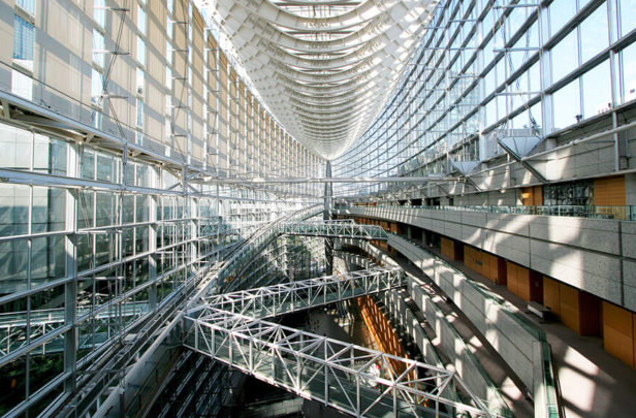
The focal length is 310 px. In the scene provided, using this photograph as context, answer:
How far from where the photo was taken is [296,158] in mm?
52377

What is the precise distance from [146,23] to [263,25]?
16.5 feet

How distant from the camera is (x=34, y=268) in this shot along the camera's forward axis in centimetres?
587

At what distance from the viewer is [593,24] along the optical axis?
8.08 m

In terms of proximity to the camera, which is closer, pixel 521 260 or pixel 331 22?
pixel 521 260

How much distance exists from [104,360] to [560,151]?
12.9m

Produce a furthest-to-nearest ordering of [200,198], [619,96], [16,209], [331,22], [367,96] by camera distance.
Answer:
[367,96], [200,198], [331,22], [619,96], [16,209]

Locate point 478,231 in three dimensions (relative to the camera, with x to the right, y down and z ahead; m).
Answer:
(5.62, 0.79, 10.96)

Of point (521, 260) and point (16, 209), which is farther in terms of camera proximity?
point (521, 260)

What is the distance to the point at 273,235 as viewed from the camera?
26.8m

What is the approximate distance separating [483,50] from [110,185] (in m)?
18.0

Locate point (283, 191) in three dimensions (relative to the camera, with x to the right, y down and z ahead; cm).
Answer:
(-355, -182, 3230)

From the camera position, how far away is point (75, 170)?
6.90 metres

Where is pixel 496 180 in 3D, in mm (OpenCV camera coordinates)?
(7576, -1238, 13261)

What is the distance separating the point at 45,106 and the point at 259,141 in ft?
78.1

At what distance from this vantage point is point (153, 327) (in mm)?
10012

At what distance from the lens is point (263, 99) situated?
84.1ft

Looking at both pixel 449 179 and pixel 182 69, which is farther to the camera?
pixel 449 179

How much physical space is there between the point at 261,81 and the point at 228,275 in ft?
40.6

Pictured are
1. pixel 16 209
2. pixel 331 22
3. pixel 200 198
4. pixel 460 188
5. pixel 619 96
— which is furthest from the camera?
pixel 460 188

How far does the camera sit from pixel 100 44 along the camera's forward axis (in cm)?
782

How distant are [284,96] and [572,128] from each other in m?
17.7

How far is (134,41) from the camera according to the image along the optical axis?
919 cm
